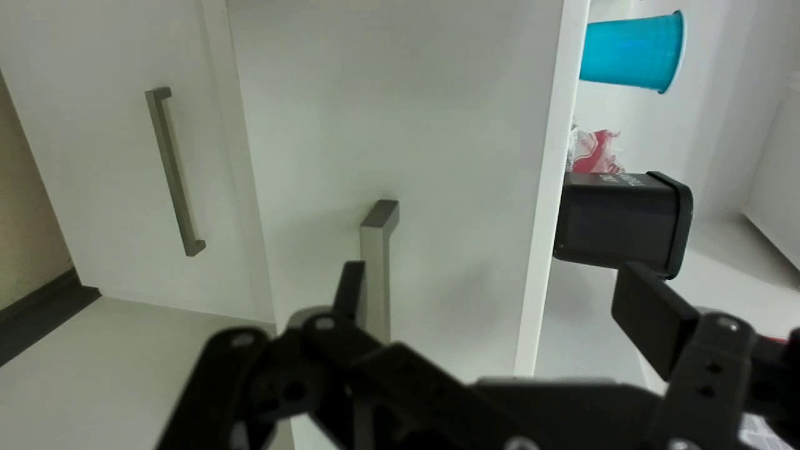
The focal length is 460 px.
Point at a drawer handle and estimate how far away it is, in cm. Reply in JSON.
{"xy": [162, 92], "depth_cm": 62.4}
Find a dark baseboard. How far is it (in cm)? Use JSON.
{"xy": [45, 308], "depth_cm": 87.7}
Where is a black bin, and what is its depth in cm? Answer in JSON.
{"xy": [626, 210], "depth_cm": 60.2}
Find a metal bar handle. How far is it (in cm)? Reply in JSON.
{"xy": [379, 224], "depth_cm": 22.6}
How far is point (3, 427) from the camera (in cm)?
64.3
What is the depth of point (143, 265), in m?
0.816
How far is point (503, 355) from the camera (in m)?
0.280
